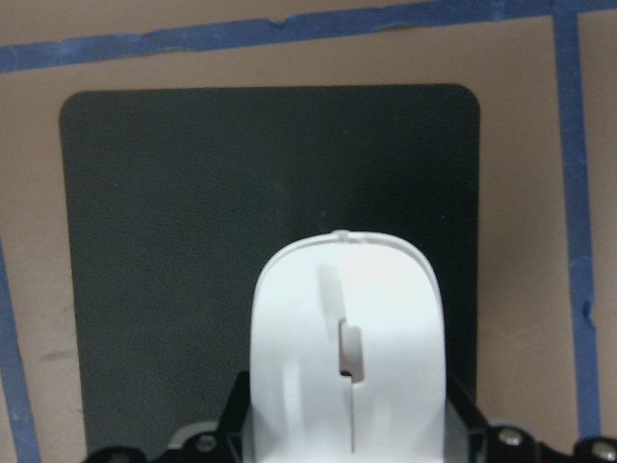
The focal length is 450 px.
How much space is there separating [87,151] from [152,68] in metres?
0.042

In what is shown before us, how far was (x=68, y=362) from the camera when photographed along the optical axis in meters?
0.186

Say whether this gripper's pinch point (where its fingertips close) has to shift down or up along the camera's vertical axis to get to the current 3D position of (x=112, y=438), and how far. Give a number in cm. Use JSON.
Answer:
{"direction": "down", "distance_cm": 3.0}

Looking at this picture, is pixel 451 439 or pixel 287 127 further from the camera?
pixel 287 127

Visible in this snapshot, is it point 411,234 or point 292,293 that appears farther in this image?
point 411,234

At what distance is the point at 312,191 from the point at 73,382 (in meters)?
0.128

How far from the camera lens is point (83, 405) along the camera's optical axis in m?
0.187

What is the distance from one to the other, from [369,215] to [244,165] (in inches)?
2.13

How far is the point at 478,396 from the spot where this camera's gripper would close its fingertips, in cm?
6.8

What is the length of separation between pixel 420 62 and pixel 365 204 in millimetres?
60

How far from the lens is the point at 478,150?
180 mm

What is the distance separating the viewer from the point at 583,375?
0.191 meters

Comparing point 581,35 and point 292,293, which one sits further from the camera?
point 581,35

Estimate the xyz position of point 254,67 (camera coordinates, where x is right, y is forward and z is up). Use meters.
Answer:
(-0.022, 0.176, 0.065)

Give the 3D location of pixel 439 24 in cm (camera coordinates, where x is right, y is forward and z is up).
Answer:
(5.0, 17.6, 8.1)

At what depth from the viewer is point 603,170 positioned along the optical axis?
0.182 meters

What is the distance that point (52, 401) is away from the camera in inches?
7.39

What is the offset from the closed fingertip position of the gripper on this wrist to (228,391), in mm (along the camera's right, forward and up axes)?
(-46, 28, -9)

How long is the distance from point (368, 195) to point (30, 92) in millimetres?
140

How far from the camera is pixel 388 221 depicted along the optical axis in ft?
0.597

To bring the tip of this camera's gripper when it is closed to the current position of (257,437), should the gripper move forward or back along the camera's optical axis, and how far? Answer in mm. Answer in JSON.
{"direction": "back", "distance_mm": 31}

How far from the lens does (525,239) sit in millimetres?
184

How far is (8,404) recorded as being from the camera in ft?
0.614

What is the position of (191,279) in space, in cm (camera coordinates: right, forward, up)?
(-4.9, 18.3, -1.9)

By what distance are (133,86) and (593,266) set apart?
201mm
